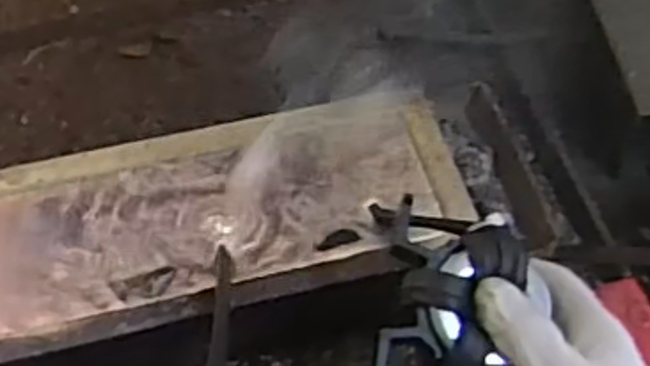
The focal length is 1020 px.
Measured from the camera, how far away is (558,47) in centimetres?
85.4

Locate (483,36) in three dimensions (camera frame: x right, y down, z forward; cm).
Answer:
(13.5, -12.4, 86.2)

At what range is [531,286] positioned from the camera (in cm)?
52.7

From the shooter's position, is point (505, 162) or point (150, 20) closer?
point (505, 162)

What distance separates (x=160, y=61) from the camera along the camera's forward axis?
85.3 centimetres

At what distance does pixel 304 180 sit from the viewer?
68.0 centimetres

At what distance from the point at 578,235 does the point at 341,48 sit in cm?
22.5

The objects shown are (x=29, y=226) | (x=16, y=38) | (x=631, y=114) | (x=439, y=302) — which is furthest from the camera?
(x=16, y=38)

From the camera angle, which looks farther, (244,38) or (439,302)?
(244,38)

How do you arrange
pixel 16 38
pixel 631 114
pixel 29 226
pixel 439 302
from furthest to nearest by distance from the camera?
1. pixel 16 38
2. pixel 631 114
3. pixel 29 226
4. pixel 439 302

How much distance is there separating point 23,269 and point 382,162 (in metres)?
0.24

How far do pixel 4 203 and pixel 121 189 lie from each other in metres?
0.07

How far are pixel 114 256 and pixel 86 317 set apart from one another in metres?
0.04

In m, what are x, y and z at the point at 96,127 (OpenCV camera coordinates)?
(-0.180, -0.044, 0.805)

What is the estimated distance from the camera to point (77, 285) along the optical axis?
2.069ft

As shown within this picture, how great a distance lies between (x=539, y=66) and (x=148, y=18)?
0.34 m

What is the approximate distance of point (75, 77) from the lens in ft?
2.75

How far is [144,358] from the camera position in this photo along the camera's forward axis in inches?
26.65

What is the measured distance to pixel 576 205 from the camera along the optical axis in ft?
2.52

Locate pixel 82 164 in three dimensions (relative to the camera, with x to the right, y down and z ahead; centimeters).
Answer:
(-16.2, -1.2, 68.2)

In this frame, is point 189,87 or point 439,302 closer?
point 439,302

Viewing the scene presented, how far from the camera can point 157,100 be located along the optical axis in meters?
0.82

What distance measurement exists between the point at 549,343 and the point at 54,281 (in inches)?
12.16
